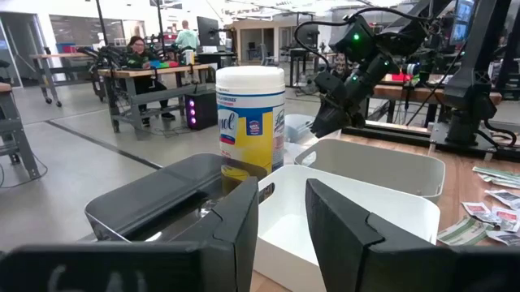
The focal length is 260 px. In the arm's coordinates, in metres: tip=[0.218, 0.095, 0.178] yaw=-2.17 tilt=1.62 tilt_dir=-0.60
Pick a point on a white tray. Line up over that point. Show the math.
White tray: pixel (286, 262)
Spot straight below the gripper: below the image
Error right in the image ≈ 0.014 m
Error up in the image ≈ 0.119 m
Image right, in the arm's axes = (cos(yaw), sin(yaw)) = (cos(-2.17), sin(-2.17)) = (-0.564, -0.826)
Image up, in the arm's axes = (-sin(yaw), cos(yaw)) = (0.826, -0.564)
Move = error right × image right + error up × image up = 0.014 × (-0.564, -0.826) + 0.119 × (0.826, -0.564) = (0.090, -0.079) m
Goal = tip + move = (0.218, 0.095) + (0.090, -0.079) = (0.308, 0.016) m
Distance to move = √(0.090² + (-0.079)²) = 0.120 m
Lined up before moving (within 0.02 m)? 0.120 ≥ 0.02, so no
